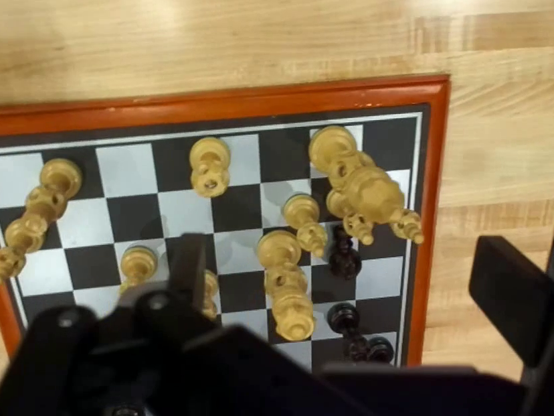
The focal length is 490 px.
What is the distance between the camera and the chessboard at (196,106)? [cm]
35 cm.
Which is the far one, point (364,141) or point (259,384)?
Point (364,141).
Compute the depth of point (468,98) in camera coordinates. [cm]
40 cm.
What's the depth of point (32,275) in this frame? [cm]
38 cm.
